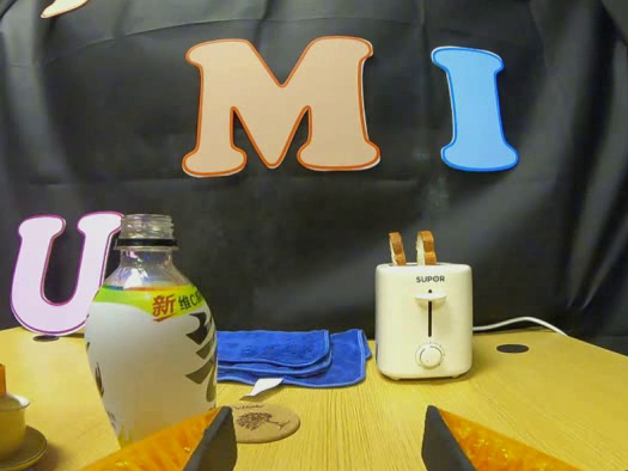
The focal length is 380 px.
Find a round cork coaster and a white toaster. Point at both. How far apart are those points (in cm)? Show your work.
Round cork coaster: pixel (263, 420), depth ≈ 33.9 cm
White toaster: pixel (422, 336), depth ≈ 43.9 cm
Gap in the image plane ≈ 18.9 cm
Depth gap = 43.9 - 33.9 = 10.0 cm
Distance = sqrt(gap in the image plane^2 + depth gap^2) = sqrt(18.9^2 + 10.0^2) = 21.4 cm
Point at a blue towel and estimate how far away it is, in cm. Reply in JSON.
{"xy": [348, 344], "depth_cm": 59.1}
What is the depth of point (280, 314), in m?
0.684
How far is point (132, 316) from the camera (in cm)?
13.1
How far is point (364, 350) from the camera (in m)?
0.567
